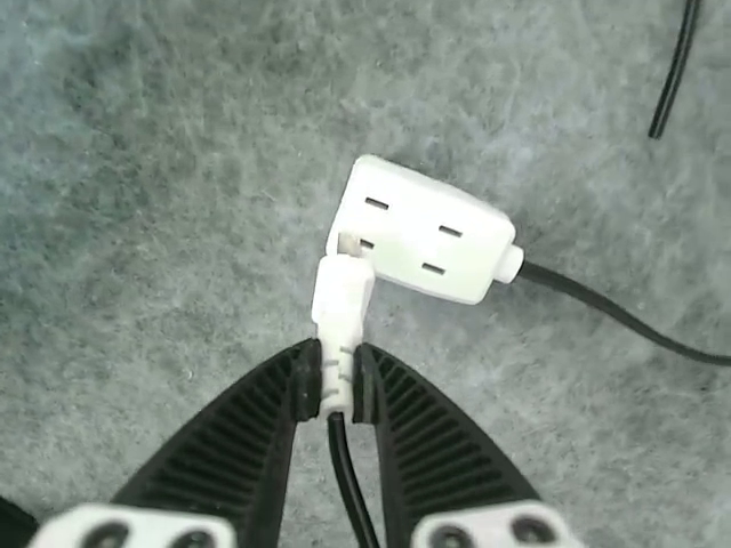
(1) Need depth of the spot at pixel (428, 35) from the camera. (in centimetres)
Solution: 13.8 cm.
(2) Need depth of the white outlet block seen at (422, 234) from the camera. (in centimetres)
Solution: 14.8 cm.
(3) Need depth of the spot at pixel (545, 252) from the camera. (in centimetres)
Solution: 16.5 cm.
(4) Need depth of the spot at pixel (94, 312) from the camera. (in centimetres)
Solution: 17.5 cm.
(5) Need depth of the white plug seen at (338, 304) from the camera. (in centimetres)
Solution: 14.0 cm.
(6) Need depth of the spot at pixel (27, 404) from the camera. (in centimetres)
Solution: 19.1 cm.
